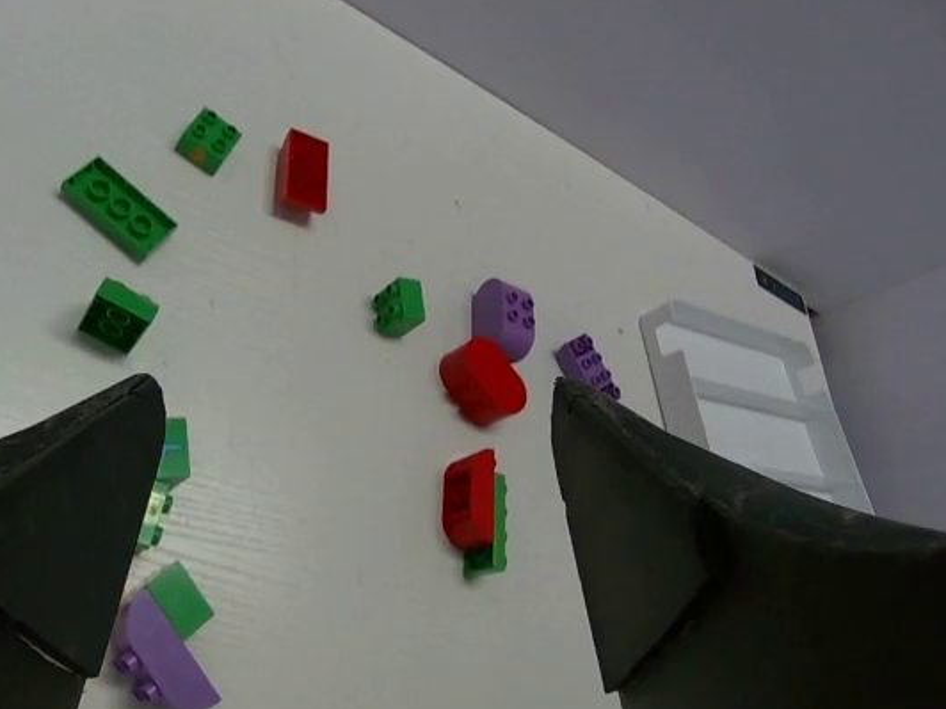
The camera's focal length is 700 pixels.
Determine how far the end effector tips are from the rounded red plastic brick seen at (482, 379).
Options: 77.9 cm | 35.7 cm | 170.1 cm
-> 35.7 cm
Is the target, the green brick seen at (98, 192), left or right of where the fingers are?
Options: right | left
-> left
What advance is still needed to bring the fingertips level with the green brick seen at (98, 192)?
Options: 24.0 cm | 43.7 cm
-> 24.0 cm
